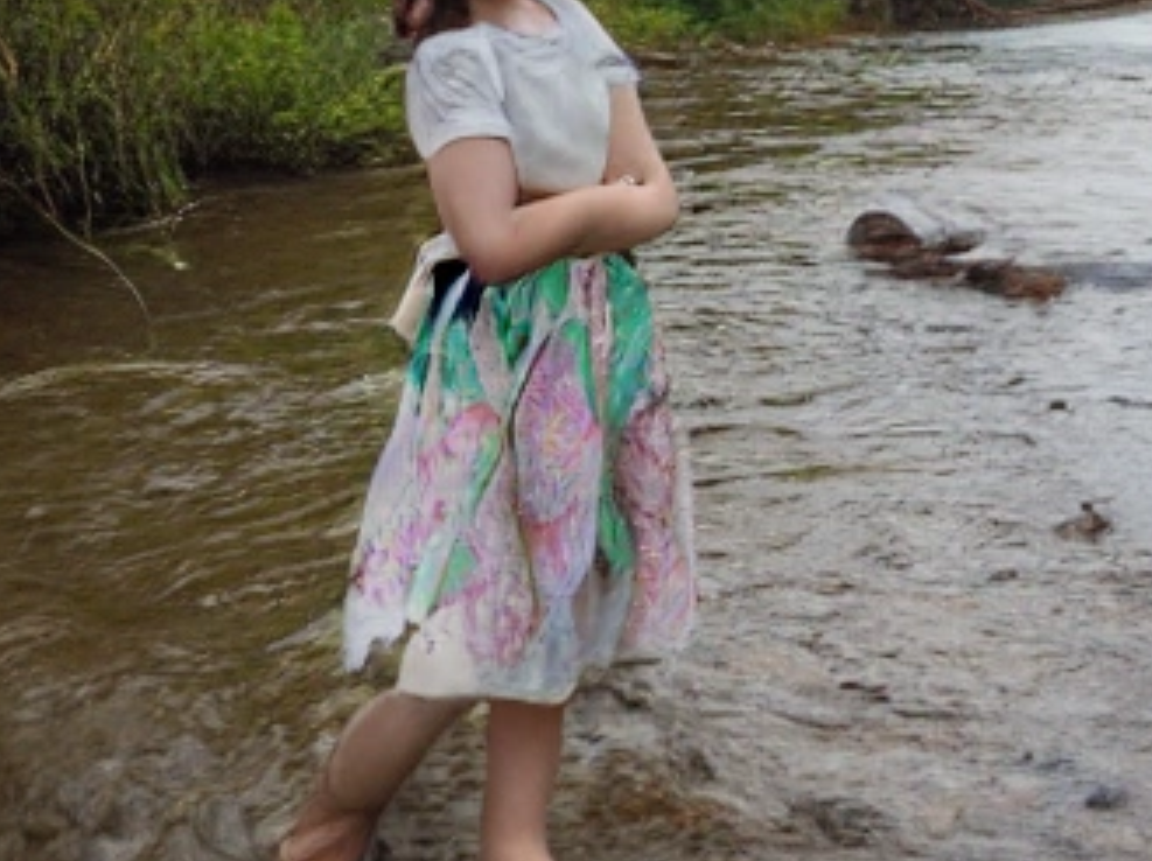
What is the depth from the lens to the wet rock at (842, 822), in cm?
298.0
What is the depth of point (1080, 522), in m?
4.56
